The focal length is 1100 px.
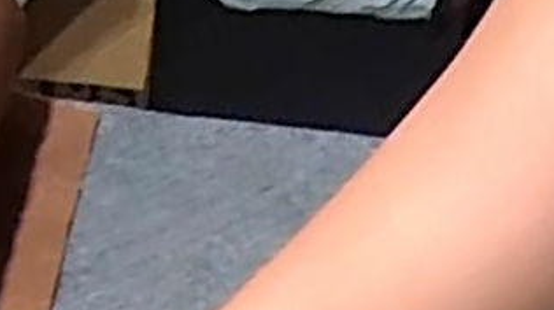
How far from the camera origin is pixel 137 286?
0.62 meters

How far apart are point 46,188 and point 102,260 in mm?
59

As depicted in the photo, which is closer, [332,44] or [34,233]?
[34,233]

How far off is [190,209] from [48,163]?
0.09m

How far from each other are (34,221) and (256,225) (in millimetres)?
135

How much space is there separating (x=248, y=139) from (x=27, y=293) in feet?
0.63

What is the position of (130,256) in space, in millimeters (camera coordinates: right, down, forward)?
(-85, 59, 640)

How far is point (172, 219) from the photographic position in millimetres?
667

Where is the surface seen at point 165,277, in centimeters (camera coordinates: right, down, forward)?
(-6.4, 7.1, 63.4)

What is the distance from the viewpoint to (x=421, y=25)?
156.8 cm

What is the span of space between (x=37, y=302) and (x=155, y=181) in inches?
4.65

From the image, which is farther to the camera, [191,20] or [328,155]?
[191,20]

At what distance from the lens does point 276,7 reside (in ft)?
5.14

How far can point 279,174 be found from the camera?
70.5 cm

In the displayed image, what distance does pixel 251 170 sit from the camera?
704 millimetres

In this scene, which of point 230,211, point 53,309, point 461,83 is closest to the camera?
point 461,83

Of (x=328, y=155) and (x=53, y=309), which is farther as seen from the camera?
(x=328, y=155)

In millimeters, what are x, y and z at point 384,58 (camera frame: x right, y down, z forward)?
(147, -132, 1513)

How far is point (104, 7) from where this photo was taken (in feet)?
5.15

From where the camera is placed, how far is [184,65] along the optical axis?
150.9cm

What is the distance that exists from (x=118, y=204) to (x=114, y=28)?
3.254ft

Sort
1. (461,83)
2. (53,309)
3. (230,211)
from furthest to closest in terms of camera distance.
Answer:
(230,211) > (53,309) > (461,83)

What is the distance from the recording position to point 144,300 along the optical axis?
619 millimetres
